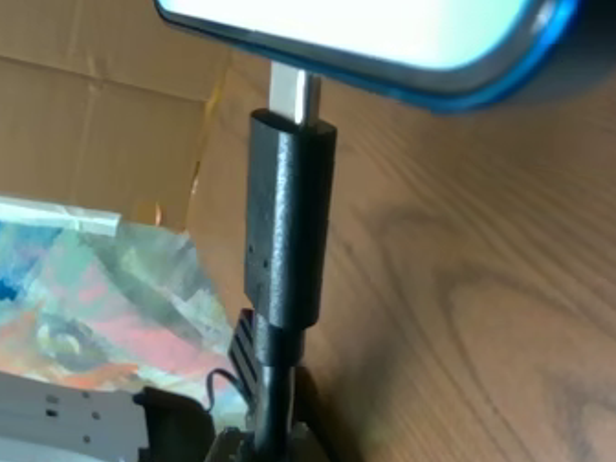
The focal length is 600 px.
Okay, how far behind the charger @ (283, 230) does the spot at (607, 165) sit?
Answer: 22 centimeters.
Okay, how far behind the spot at (600, 231) does the spot at (147, 263) sit?
Answer: 69 centimeters.
Okay, how far behind the spot at (145, 2) does the spot at (191, 264) sit?
Answer: 24 centimeters.
Okay, how far behind the spot at (318, 208) does the spot at (37, 226) sit?
Answer: 81 centimeters.
Can you measure the spot at (600, 231) to the charger @ (283, 230)?
Answer: 26 centimeters.
